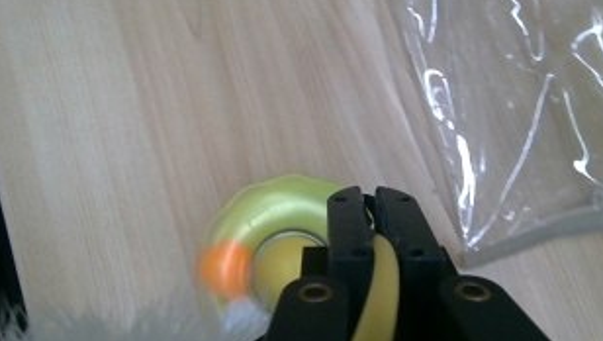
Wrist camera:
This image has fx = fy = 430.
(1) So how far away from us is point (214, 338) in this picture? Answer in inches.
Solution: 9.1 inches
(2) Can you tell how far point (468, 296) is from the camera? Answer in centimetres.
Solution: 7.0 centimetres
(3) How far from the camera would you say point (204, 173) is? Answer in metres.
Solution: 0.250 metres
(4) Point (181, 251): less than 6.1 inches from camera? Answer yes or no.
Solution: No
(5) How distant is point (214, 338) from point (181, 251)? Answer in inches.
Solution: 2.0 inches
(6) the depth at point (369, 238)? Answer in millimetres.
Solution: 90 millimetres
